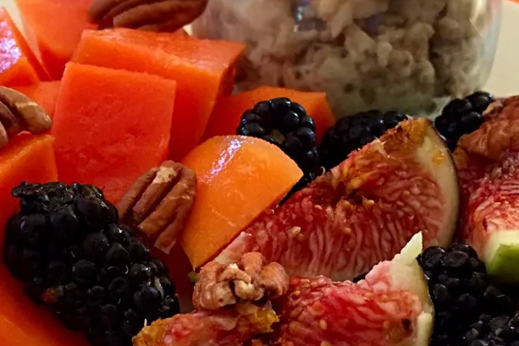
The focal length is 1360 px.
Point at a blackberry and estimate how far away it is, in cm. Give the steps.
Location: (86, 265)
Opposite edges: (13, 189), (144, 324)
Apparent size = √((144 - 13)² + (324 - 189)²) = 188 px
Real size ≈ 3.4 cm
Depth = focal length × real size / apparent size = 1360 × 3.4 / 188 = 24.6 cm
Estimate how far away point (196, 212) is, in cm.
26.5
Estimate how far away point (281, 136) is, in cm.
27.9
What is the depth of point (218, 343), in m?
0.24
